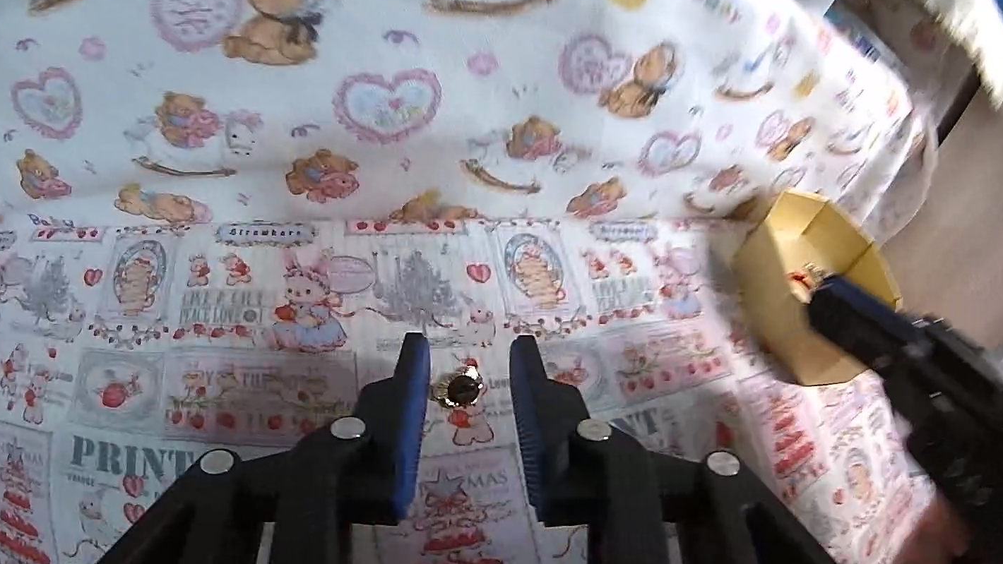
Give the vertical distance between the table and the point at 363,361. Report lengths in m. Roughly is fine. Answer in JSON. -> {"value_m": 0.00}
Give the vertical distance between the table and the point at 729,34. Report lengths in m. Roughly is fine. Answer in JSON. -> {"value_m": 0.12}
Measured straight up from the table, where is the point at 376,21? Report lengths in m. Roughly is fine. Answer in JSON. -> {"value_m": 0.09}
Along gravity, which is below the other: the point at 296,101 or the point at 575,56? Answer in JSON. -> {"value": "point at 296,101"}
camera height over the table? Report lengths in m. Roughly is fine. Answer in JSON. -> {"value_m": 0.15}
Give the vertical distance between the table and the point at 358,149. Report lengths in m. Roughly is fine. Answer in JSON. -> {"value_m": 0.04}
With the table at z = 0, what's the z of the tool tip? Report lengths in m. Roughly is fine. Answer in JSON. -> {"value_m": 0.03}
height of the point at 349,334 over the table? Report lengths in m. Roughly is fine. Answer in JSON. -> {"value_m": 0.00}
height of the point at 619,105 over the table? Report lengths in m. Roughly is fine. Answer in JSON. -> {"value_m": 0.07}
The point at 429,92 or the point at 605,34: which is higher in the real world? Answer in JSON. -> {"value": "point at 605,34"}
